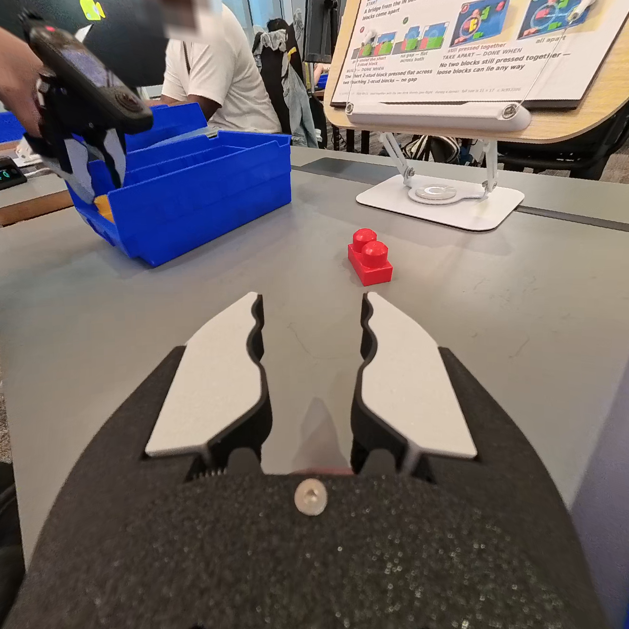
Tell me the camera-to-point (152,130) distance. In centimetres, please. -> Seen from the camera, point (152,130) lies at a depth of 79.8 centimeters.
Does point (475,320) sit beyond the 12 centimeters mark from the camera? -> Yes.
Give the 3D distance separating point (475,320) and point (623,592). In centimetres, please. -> The distance separating point (475,320) and point (623,592) is roughly 16.9 centimeters.
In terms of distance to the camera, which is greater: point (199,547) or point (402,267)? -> For point (199,547) versus point (402,267), the deeper object is point (402,267).
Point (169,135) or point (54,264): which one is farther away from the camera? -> Looking at point (169,135) and point (54,264), the one further back is point (169,135).
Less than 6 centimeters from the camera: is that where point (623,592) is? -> No.
